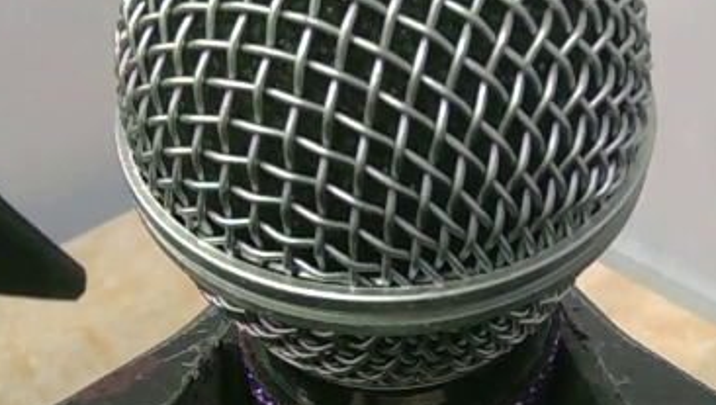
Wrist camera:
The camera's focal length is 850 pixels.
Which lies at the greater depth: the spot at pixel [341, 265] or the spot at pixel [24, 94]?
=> the spot at pixel [24, 94]
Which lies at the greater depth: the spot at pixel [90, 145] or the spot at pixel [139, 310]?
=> the spot at pixel [90, 145]
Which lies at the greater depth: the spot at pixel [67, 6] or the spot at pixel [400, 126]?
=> the spot at pixel [67, 6]
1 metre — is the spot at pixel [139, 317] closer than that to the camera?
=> yes
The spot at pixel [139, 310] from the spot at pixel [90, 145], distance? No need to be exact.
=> 0.21 metres
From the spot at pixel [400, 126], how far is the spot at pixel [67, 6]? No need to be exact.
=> 0.76 metres
